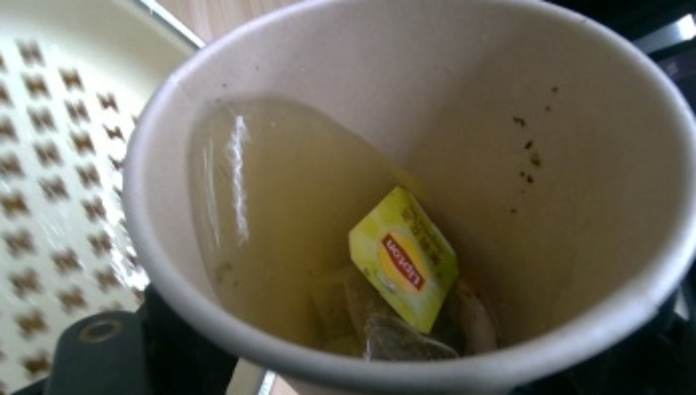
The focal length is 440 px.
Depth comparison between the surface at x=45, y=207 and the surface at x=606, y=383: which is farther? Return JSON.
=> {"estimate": "surface at x=45, y=207"}
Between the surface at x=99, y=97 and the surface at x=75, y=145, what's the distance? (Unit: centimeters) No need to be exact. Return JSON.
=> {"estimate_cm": 2}
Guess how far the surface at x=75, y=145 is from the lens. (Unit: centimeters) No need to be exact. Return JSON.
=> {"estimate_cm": 14}
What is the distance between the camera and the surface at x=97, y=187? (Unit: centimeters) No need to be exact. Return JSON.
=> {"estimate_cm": 14}
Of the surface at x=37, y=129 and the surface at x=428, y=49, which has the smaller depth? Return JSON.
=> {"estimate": "surface at x=428, y=49"}
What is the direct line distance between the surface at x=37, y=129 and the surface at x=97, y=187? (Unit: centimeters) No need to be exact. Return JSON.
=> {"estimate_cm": 2}
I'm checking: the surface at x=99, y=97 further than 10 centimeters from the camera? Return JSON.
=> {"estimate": true}
